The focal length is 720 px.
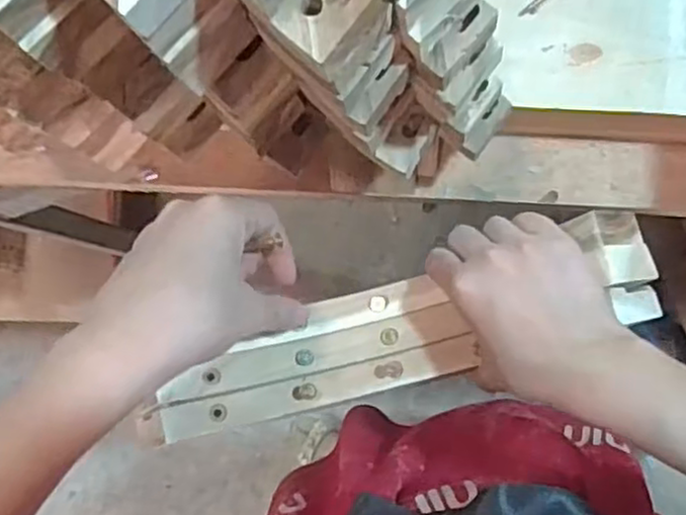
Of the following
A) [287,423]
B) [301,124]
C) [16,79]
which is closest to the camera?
[16,79]

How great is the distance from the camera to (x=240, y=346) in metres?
0.408

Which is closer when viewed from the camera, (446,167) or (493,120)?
(493,120)

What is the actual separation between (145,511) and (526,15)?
1173 millimetres

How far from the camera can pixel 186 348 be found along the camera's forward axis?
302 mm

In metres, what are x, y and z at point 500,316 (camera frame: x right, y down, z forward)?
(0.077, 0.029, 0.348)

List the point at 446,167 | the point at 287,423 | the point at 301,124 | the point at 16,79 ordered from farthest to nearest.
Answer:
the point at 287,423 > the point at 446,167 > the point at 301,124 > the point at 16,79

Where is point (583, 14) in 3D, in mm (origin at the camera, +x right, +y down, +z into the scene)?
(157, -158, 467)

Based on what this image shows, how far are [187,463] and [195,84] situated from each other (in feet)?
3.688

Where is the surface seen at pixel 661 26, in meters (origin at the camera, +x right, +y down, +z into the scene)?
(0.206, -0.149, 0.459)

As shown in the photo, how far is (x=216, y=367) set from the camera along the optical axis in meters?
0.401

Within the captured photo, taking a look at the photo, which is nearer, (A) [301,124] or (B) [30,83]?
(B) [30,83]

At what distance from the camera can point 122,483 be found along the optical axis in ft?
4.442

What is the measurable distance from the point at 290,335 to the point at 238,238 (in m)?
0.099

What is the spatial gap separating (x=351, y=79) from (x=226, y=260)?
96 mm

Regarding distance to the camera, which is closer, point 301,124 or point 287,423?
point 301,124

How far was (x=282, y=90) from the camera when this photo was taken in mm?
407

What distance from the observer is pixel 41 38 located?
0.318 metres

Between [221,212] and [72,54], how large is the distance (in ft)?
0.317

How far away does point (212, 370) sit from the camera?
401 mm

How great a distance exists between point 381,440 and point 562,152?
0.242 m

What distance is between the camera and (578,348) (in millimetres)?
327

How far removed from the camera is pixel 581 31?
46.5 centimetres
